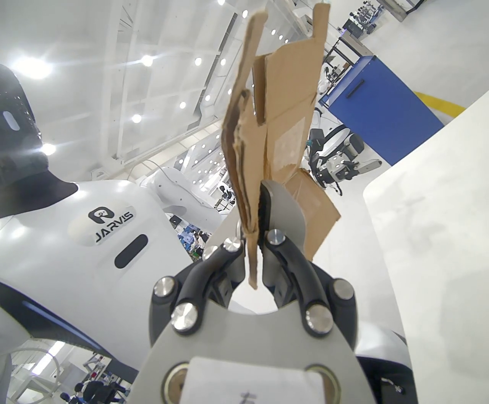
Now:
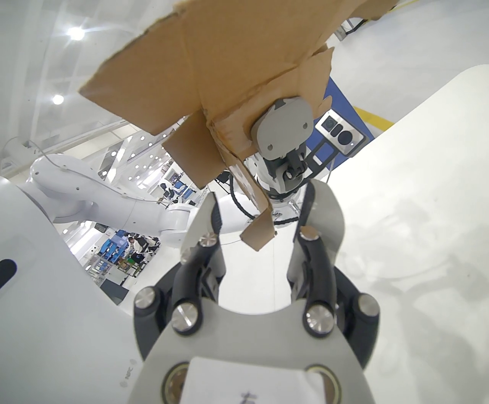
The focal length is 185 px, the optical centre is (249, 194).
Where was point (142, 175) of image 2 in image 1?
[203, 178]
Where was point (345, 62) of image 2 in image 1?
[411, 44]
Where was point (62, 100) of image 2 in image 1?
[140, 119]
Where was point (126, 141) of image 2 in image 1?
[190, 150]
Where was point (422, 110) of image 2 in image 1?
[486, 101]
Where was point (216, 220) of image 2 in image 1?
moved
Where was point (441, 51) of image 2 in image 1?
out of view
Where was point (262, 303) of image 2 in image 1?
hidden
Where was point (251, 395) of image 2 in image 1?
on the gripper
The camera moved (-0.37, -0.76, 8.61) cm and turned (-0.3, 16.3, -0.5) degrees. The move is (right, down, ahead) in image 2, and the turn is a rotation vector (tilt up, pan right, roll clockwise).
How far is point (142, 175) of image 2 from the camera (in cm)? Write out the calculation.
Same point in image 1: (203, 178)
Lens distortion: small
With the camera's turn undone = (203, 178) rotated by (0.3, -16.3, 0.5) degrees = (141, 174)
Shift in x = 141 - 142 = -1 px, too small to triangulate
Estimated depth ≈ 557.0 cm
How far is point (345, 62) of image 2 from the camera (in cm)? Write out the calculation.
Same point in image 1: (411, 44)
Lens distortion: too large to triangulate
Estimated depth ≈ 355.0 cm
